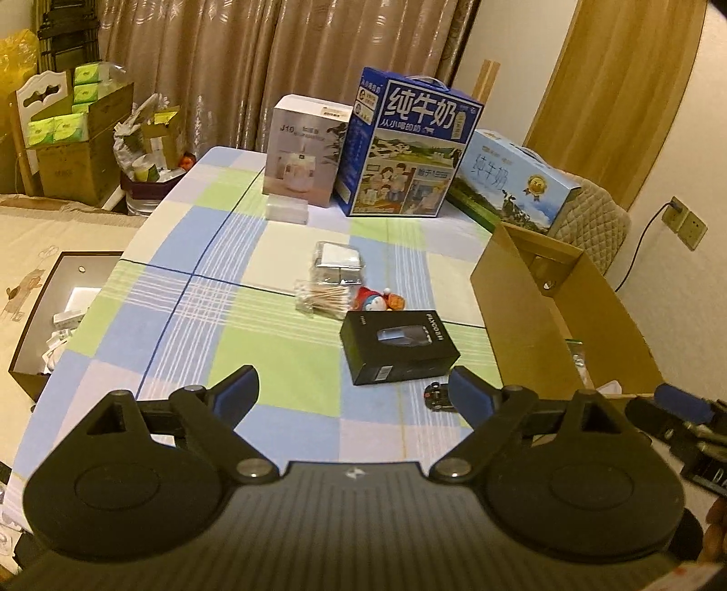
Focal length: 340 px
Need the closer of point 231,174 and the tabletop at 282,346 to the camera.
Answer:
tabletop at 282,346
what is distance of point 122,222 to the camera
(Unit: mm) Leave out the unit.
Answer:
843
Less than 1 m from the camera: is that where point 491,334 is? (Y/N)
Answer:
Y
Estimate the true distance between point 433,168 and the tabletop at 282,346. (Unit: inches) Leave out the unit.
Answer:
17.6
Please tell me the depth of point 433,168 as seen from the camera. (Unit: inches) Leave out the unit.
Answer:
24.4
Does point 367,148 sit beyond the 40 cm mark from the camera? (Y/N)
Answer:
Y
